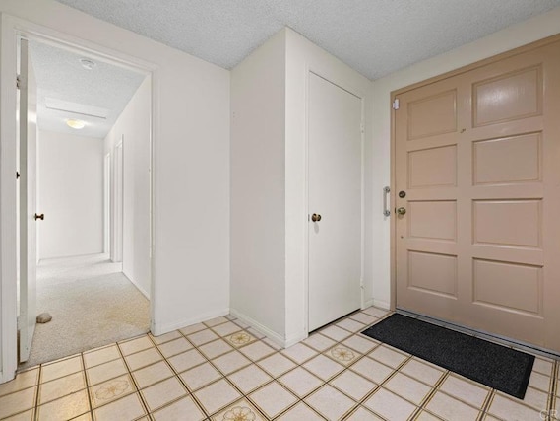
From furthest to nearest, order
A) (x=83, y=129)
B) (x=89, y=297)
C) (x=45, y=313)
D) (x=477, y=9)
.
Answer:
(x=83, y=129) > (x=89, y=297) > (x=45, y=313) > (x=477, y=9)

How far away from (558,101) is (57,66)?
433 cm

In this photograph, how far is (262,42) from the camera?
7.29 ft

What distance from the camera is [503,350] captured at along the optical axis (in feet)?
6.49

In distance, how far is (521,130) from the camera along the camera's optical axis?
6.61 feet

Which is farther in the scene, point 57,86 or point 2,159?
point 57,86

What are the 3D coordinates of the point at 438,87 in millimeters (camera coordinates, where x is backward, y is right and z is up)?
(-2434, 1440, 1121)

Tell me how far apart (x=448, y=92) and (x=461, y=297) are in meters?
1.80

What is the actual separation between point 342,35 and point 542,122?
63.2 inches

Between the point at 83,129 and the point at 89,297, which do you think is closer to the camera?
the point at 89,297

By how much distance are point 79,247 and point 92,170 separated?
1.71m

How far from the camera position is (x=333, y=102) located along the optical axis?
7.98ft

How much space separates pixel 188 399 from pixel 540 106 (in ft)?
9.94

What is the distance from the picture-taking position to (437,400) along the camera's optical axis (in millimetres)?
1464

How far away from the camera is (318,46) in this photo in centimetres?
227

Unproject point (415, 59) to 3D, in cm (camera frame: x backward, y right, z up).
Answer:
(-252, 128, 143)

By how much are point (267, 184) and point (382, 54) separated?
63.5 inches

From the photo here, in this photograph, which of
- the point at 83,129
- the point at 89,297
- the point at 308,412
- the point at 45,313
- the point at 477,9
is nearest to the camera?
the point at 308,412

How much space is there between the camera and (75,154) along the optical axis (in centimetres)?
545

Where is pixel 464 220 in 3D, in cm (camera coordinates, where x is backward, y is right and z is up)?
(-228, 157, -8)

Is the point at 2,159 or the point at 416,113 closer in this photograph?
the point at 2,159

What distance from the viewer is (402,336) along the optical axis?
218cm

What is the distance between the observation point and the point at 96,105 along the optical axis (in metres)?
3.62
